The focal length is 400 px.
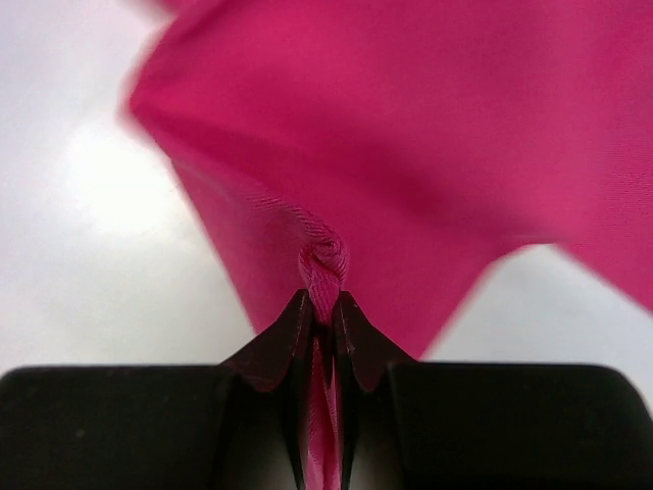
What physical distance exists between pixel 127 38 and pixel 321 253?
14.1cm

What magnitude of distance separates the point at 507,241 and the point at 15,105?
0.268m

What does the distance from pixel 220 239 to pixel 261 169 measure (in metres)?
0.043

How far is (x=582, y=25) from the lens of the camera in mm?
202

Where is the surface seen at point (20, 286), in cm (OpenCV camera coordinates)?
(-16.0, 2.3, 21.1)

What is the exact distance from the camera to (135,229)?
21.0 centimetres

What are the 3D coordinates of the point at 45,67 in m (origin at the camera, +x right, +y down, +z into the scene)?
(-0.129, -0.082, 0.185)

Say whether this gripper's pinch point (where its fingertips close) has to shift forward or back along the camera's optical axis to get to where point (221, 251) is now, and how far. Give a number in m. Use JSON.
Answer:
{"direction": "forward", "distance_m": 0.070}

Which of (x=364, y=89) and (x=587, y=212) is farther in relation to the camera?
(x=587, y=212)

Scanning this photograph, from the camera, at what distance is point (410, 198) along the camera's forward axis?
225 mm

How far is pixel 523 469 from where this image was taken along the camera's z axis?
0.094 ft

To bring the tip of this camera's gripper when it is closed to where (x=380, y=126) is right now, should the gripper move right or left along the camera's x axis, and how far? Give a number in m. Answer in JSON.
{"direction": "right", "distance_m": 0.030}

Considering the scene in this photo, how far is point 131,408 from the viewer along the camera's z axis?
1.25 inches

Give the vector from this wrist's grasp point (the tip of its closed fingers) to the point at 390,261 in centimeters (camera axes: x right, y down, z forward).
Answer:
(3.9, -1.0, 8.5)

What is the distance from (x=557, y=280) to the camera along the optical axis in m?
0.252

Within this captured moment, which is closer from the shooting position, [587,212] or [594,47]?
[594,47]

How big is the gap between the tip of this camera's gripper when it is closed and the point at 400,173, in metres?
0.100

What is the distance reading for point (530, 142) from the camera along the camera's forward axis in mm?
218

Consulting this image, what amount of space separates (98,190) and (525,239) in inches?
9.44

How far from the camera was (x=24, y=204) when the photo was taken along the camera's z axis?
0.657ft

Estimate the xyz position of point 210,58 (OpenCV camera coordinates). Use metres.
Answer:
(-0.055, -0.090, 0.196)

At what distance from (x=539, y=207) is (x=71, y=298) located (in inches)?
10.42

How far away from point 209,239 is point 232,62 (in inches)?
3.57

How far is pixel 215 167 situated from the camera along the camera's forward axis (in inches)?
8.06
